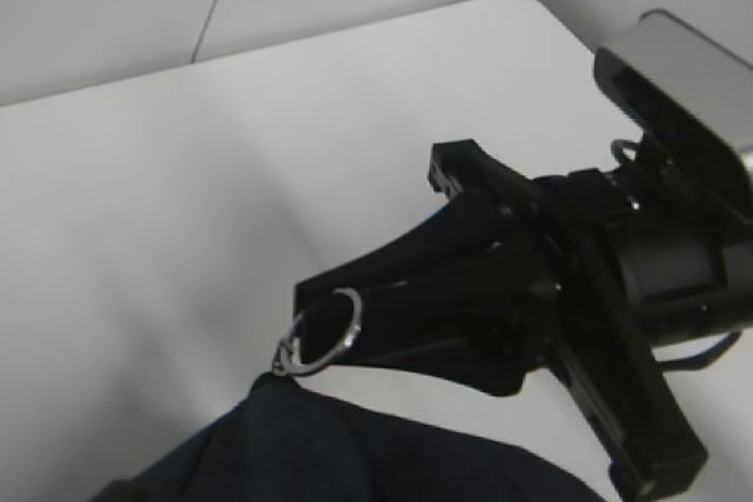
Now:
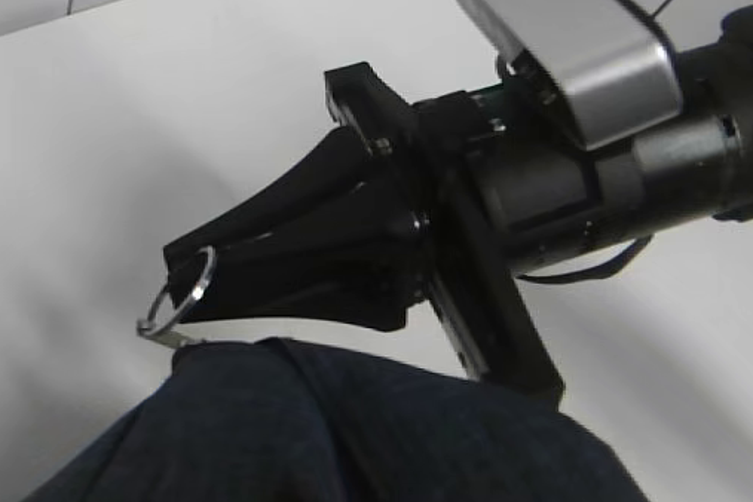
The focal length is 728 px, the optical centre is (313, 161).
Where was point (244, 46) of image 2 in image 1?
[345, 106]
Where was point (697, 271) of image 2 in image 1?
out of view
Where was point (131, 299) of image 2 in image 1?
[221, 328]
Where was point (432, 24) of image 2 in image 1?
[526, 102]
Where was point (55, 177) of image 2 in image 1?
[167, 208]
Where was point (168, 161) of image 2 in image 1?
[266, 205]
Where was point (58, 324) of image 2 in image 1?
[156, 342]
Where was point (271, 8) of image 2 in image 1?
[373, 72]
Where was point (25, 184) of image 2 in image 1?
[141, 211]
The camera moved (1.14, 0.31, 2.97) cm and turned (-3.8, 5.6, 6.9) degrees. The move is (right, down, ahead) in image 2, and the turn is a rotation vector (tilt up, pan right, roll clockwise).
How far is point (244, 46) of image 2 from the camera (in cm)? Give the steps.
Match in image 1: (345, 106)
Lens distortion: small
Without the rotation = (345, 106) rotated by (3.8, -5.6, -6.9) degrees = (264, 58)
Parallax in x = 264 − 244 = 20 px
Pixels from centre = 264 − 313 = -49 px
Depth = (focal length × move right − pixels from centre × move ahead) ÷ parallax = (728 × 1.14 − (-49) × 2.97) ÷ 20 = (829.92 − (-145.53)) ÷ 20 = 975.45 ÷ 20 = 48.8 cm
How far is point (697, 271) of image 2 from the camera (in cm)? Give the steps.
Match in image 1: out of view, so can't triangulate
Estimated depth ≈ 51.8 cm
